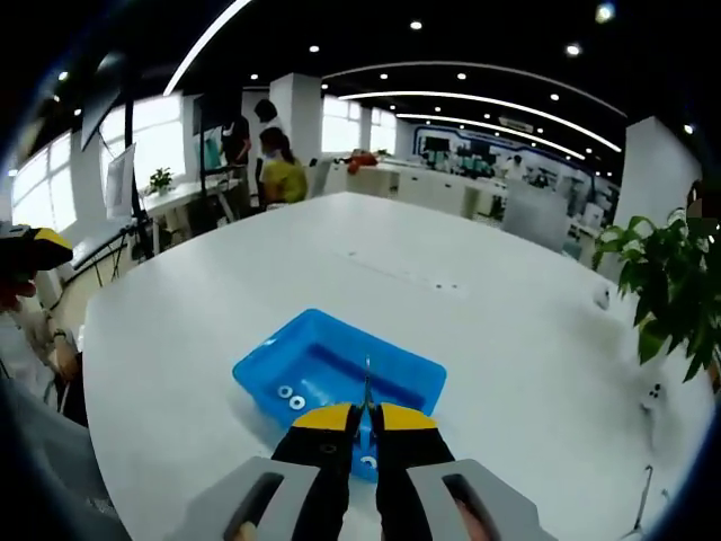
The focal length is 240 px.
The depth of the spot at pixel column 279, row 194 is 1.65 m.
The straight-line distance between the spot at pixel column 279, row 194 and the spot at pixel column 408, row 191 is 1.50 m.
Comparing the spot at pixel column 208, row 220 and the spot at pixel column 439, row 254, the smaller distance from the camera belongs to the spot at pixel column 439, row 254.
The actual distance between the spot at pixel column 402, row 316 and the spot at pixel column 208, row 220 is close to 2.63 m.
